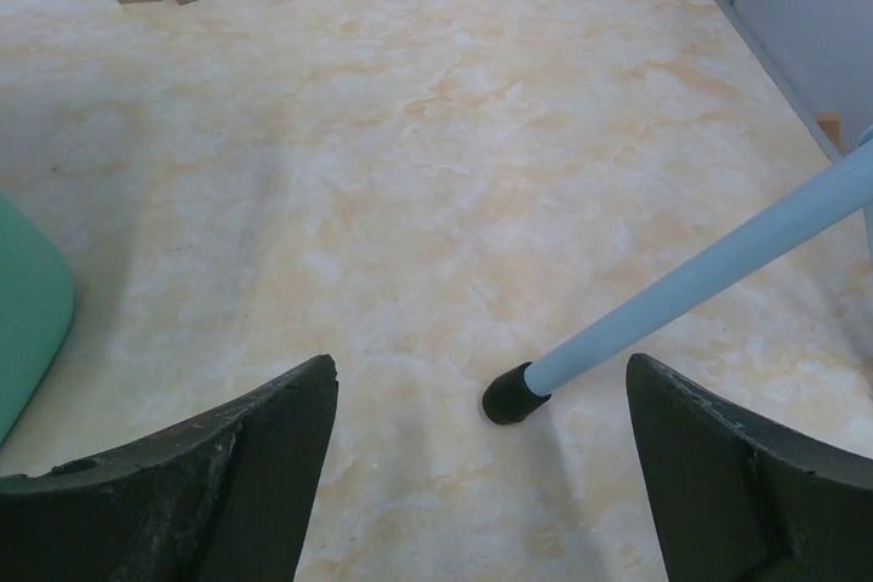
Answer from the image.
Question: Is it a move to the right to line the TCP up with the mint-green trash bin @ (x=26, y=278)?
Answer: no

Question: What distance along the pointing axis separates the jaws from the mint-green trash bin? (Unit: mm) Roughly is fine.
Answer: 59 mm

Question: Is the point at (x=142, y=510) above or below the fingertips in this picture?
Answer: below

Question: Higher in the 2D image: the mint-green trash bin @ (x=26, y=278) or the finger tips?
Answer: the mint-green trash bin @ (x=26, y=278)

